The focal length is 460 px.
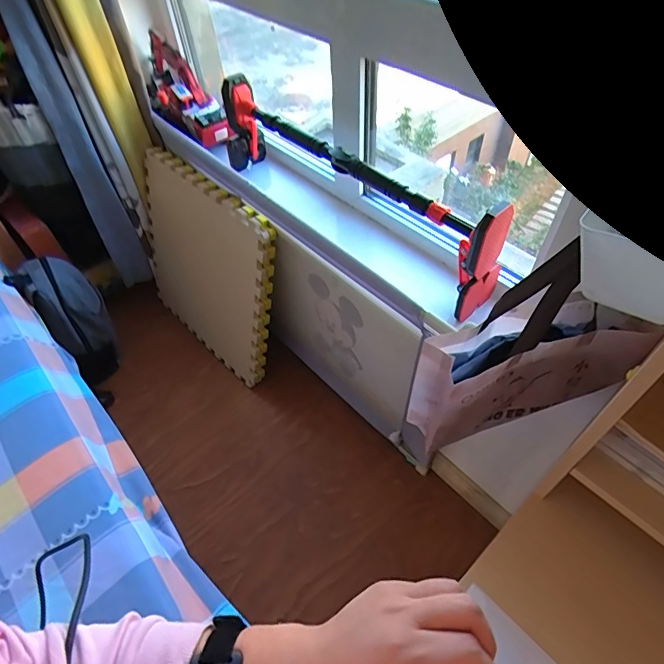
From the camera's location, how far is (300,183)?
1354 mm

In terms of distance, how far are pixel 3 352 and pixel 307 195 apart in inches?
34.44

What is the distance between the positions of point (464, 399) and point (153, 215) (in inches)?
55.00

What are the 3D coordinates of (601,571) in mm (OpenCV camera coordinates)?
(353, 314, 599)

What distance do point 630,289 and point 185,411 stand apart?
1.409 metres

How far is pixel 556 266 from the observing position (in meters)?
0.502

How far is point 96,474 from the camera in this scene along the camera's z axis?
34.23 inches

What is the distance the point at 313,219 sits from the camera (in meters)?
1.286

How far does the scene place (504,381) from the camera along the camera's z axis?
584 millimetres

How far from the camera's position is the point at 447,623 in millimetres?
279

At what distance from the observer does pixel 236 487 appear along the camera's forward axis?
1338 mm

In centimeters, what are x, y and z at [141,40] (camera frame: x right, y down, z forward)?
(-58.5, -89.3, 140.2)

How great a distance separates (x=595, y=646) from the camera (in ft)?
1.855

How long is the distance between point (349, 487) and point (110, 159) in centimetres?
127.3

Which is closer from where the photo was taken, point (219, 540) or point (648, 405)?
point (648, 405)

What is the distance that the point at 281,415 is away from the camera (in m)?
1.501

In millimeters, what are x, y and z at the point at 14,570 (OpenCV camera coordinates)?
(-541, 405, 777)

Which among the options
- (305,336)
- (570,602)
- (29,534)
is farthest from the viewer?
(305,336)

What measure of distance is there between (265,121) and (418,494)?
1.105 m

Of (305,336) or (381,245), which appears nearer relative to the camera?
(381,245)

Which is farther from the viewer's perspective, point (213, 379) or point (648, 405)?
point (213, 379)

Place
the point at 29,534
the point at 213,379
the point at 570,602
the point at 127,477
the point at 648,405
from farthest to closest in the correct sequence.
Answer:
1. the point at 213,379
2. the point at 127,477
3. the point at 29,534
4. the point at 570,602
5. the point at 648,405

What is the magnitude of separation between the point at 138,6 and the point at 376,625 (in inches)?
64.94
